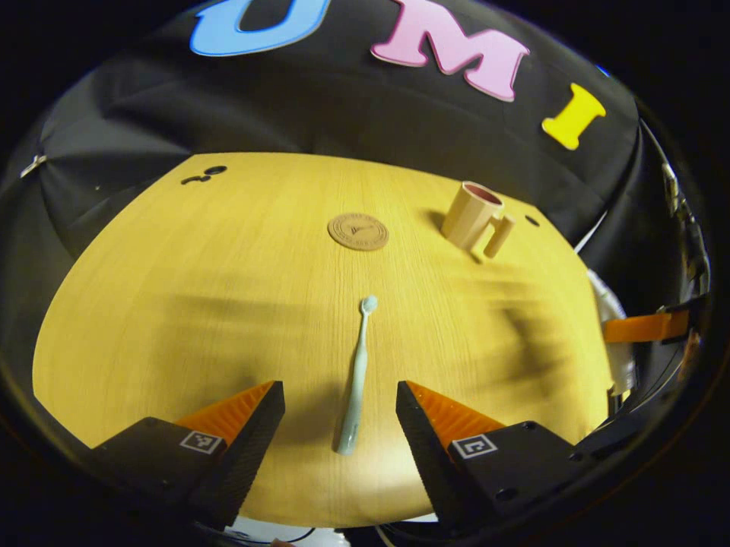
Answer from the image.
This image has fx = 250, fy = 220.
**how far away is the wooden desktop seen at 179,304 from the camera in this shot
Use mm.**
194 mm.

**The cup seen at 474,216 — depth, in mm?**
340 mm.

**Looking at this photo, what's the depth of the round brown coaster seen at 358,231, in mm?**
344 mm.

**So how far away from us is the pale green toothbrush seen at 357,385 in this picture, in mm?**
186 mm.

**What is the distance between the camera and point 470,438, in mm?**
68 mm.

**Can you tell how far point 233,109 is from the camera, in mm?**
361 mm.

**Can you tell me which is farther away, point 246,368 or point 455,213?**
Point 455,213.

